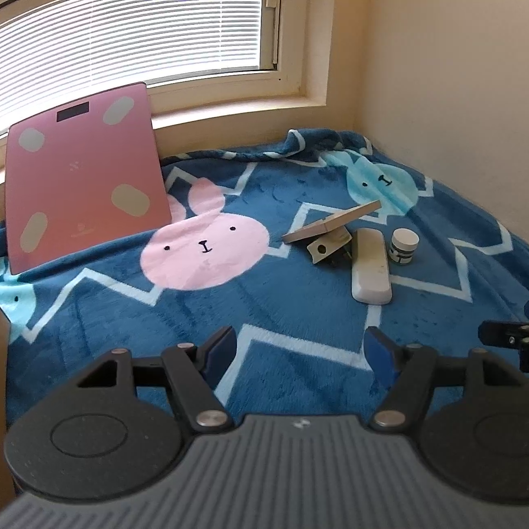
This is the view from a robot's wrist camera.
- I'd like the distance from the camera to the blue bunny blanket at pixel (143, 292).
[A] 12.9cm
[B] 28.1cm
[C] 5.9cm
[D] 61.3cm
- B
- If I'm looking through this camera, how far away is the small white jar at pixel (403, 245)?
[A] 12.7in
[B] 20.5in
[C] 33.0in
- A
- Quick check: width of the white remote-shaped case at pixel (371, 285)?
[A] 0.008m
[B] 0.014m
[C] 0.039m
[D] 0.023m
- C
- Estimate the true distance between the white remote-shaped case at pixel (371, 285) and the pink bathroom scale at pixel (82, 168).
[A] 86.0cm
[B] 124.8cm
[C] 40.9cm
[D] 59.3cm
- C
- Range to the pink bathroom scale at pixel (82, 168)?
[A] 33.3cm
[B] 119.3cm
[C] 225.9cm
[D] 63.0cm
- A
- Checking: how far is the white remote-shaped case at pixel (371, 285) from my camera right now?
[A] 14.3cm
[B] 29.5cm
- B
